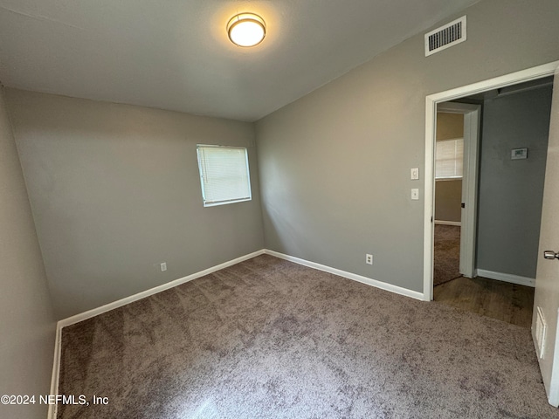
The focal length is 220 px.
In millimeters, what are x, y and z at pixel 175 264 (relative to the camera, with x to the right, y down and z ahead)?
(-1483, 795, 3221)

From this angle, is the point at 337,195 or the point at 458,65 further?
the point at 337,195

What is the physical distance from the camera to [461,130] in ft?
17.3

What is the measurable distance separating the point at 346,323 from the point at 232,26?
2700 mm

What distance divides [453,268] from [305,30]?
11.5 feet

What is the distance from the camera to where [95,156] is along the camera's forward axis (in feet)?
8.27

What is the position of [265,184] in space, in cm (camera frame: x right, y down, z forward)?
(-26, -45, 409)

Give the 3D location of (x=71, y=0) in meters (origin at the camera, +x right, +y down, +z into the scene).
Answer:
(-1.25, -1.25, 1.35)

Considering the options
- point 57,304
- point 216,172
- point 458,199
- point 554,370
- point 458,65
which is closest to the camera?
point 554,370

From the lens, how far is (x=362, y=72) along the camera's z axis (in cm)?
255

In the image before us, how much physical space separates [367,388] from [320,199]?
218cm

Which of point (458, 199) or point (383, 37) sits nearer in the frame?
point (383, 37)

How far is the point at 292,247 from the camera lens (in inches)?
150

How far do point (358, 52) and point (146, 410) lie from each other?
351 cm

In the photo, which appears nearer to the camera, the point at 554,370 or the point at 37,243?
the point at 554,370

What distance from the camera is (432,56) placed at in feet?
6.88

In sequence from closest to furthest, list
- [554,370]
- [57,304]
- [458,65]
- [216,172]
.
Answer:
[554,370] < [458,65] < [57,304] < [216,172]

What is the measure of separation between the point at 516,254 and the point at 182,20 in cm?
407

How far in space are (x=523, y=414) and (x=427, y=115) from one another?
226cm

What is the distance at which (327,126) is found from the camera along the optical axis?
2961mm

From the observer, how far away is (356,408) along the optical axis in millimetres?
1391

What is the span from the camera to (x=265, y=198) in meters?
4.14

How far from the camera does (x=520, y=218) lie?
2.54 m
